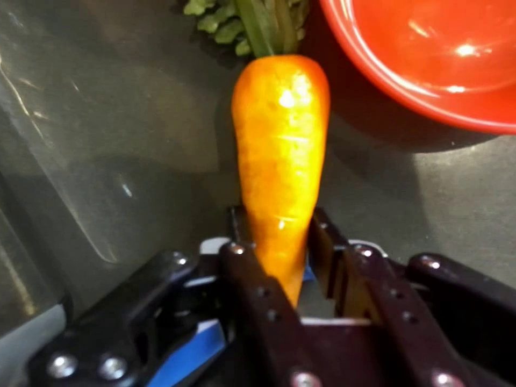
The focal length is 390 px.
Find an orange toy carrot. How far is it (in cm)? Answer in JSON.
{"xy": [283, 129], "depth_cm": 14.9}
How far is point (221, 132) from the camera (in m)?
0.196
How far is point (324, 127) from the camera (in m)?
0.157
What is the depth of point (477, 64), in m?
0.171
